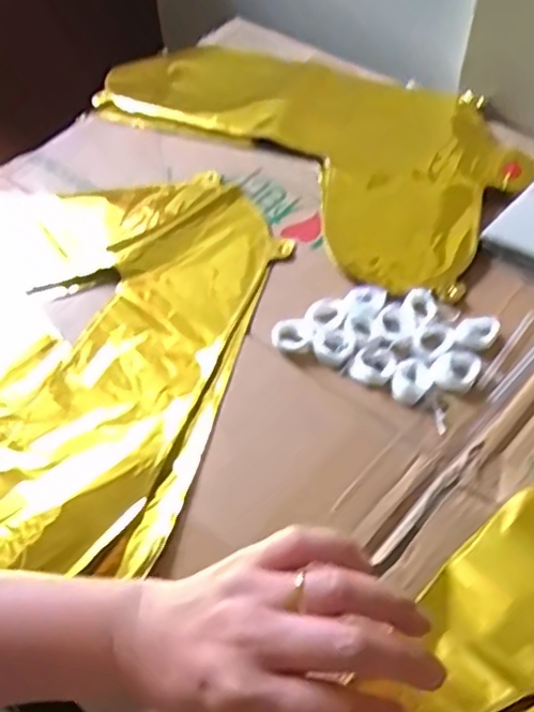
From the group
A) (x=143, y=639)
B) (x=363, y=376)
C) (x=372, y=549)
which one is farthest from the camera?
(x=363, y=376)

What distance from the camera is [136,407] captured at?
17.33 inches

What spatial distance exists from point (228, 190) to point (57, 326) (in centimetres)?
18.9

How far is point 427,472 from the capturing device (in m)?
0.412

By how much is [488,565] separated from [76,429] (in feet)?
0.877

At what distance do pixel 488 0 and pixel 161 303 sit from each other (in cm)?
37.3

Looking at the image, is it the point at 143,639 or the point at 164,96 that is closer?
the point at 143,639

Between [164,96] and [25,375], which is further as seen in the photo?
[164,96]

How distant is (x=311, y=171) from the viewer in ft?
2.002

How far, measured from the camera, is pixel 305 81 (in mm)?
682

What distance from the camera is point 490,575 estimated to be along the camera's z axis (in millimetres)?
311

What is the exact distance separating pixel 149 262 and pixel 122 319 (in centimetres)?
5.8

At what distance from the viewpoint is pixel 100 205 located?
22.60 inches

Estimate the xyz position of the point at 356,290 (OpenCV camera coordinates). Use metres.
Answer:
(0.064, -0.043, 0.504)

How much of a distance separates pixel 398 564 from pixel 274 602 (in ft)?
0.478

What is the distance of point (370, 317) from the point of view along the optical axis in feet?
1.596

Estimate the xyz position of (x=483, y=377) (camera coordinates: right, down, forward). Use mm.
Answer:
(144, 18, 456)

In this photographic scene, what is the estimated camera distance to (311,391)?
17.91 inches

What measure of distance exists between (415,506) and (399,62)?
138.7 cm

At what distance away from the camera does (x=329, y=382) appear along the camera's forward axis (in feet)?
1.514

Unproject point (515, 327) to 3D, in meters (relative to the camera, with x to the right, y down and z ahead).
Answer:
(0.174, -0.016, 0.490)

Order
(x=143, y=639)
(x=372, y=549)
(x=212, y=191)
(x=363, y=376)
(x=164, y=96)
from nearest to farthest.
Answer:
(x=143, y=639) → (x=372, y=549) → (x=363, y=376) → (x=212, y=191) → (x=164, y=96)

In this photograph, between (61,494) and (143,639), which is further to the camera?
(61,494)
